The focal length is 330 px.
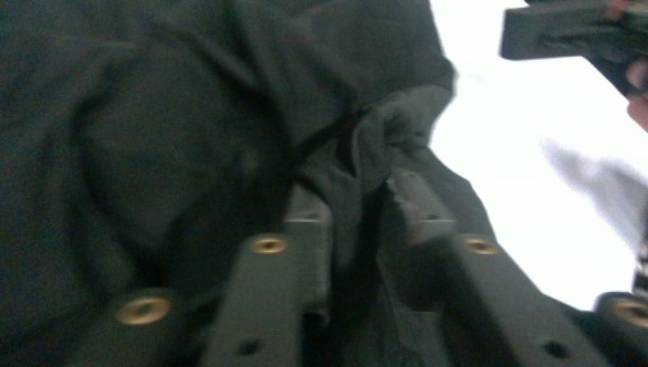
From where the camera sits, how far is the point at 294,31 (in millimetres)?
188

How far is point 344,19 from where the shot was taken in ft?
0.677

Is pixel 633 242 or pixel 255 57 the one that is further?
pixel 633 242

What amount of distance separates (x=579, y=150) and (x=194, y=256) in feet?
0.965

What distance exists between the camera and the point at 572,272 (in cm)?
20.5

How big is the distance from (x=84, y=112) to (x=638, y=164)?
0.396 m

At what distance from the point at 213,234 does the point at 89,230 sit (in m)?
0.040

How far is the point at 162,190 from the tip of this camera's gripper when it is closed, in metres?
0.073

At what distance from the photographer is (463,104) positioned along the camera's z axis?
23.5 cm

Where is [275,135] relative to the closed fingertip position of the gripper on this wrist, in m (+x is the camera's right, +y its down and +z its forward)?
(-0.034, -0.032, 0.054)

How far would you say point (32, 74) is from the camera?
0.420 ft

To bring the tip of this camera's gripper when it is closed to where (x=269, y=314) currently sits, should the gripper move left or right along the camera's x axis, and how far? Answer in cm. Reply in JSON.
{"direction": "left", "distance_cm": 1.8}

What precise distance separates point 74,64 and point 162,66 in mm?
36

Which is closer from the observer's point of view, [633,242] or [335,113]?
[335,113]

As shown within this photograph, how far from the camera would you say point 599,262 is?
218 millimetres

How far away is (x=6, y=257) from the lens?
97 mm

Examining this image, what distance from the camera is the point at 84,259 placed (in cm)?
10.5

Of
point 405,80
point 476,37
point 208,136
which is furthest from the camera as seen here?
point 476,37

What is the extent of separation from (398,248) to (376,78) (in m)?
0.141

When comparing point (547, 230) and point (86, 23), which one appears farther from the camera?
point (547, 230)

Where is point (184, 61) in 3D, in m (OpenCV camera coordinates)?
(-0.070, -0.062, 0.166)

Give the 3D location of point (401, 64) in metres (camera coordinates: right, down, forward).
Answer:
(0.048, -0.075, 0.207)

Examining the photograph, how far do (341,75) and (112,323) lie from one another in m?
0.162

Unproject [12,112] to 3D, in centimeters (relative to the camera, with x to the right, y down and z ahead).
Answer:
(-10.9, -2.5, 11.5)

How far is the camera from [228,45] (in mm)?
178

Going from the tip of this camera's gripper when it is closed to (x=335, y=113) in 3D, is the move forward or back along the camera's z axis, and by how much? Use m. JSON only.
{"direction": "forward", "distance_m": 0.065}

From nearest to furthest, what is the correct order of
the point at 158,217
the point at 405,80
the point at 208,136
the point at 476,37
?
the point at 158,217 → the point at 208,136 → the point at 405,80 → the point at 476,37
